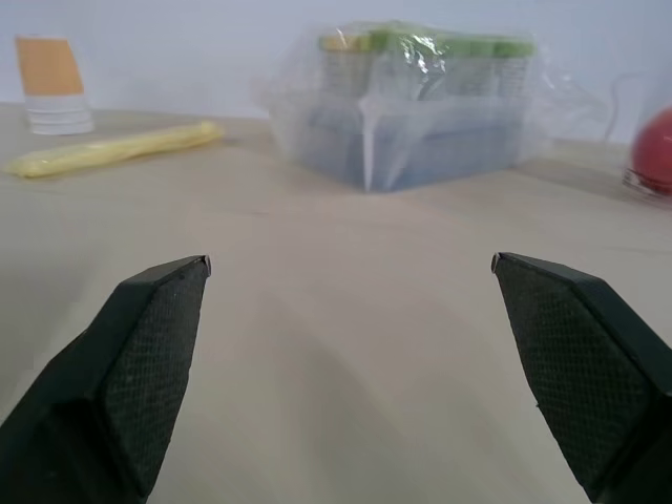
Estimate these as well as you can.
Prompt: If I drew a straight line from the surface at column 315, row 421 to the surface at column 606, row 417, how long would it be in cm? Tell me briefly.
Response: Around 8.4 centimeters.

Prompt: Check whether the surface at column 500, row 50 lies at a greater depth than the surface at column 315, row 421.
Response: Yes

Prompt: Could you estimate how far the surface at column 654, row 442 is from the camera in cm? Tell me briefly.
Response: Somewhere near 5.7 centimeters.

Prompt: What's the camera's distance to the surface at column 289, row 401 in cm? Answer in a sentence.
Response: The camera is 13.4 centimeters from the surface at column 289, row 401.

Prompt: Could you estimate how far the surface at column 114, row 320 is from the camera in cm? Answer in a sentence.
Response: It's about 6.5 centimeters away.

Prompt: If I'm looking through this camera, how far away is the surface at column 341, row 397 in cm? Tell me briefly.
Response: About 13.8 centimeters from the camera.

